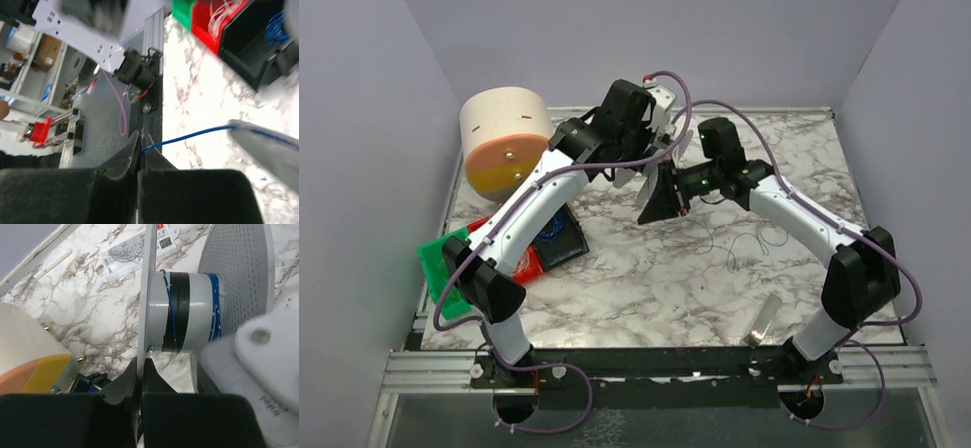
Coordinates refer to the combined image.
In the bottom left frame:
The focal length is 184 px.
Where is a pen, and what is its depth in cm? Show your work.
Position in the image: (53, 264)
Endpoints: (35, 278), (71, 249)
Span in pixels = √((71 - 35)² + (278 - 249)²) = 46 px
Physical span ≈ 12.5 cm
Distance = focal length · physical span / span in pixels = 184 · 12.5 / 46 = 50.0 cm
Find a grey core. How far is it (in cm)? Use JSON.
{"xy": [194, 312], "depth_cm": 14.8}
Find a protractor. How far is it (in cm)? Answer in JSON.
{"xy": [124, 254], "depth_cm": 43.3}
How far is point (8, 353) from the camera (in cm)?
27.0
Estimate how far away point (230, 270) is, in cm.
13.1
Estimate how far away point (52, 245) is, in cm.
47.7
